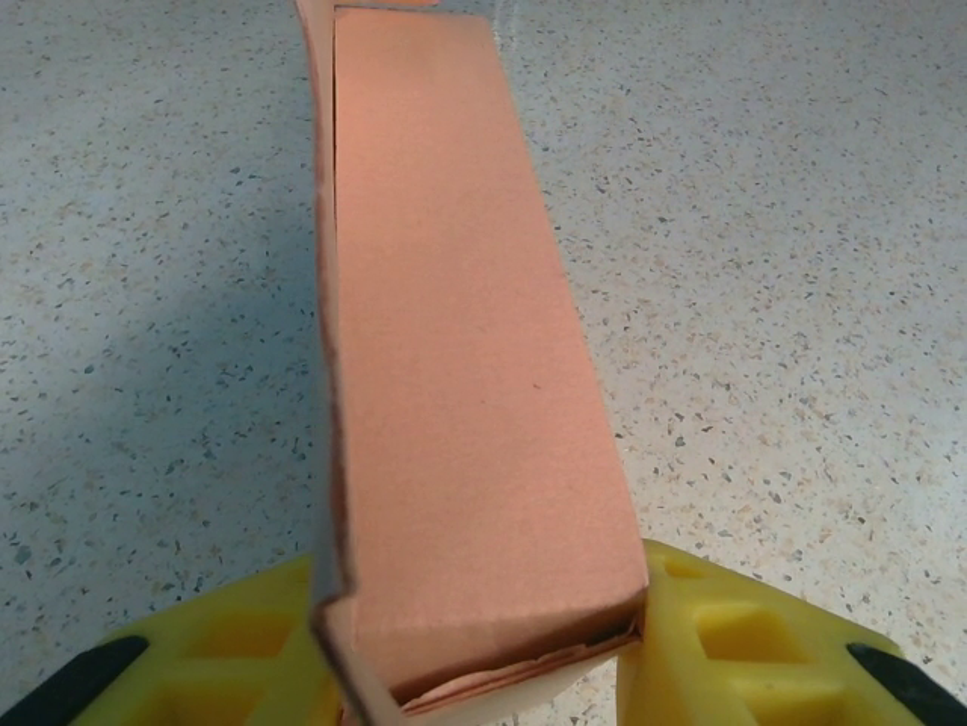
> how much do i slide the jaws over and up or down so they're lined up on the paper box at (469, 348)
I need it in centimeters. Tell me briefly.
You'd go 0.4 cm left and 3.4 cm up.
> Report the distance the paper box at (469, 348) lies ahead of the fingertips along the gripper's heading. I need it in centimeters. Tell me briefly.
Approx. 1.3 cm.
